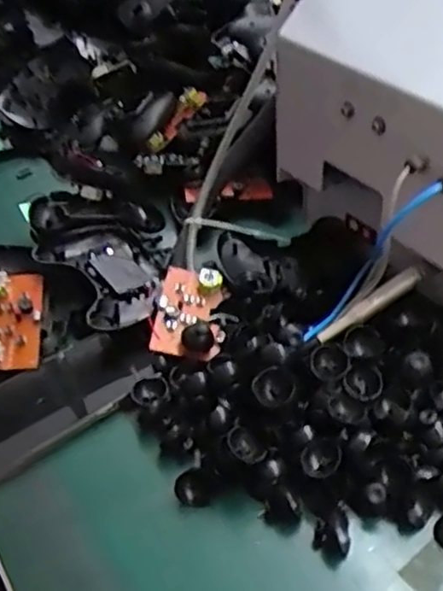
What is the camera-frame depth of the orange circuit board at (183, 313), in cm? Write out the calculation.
Opposite edges: (192, 270), (177, 356)
Physical span across the line of sight ≈ 7.4 cm
Span in pixels = √((192 − 177)² + (356 − 270)²) = 87 px
Focal length ≈ 660 px
Depth = focal length × physical span ÷ span in pixels = 660 × 7.4 ÷ 87 = 56.1 cm
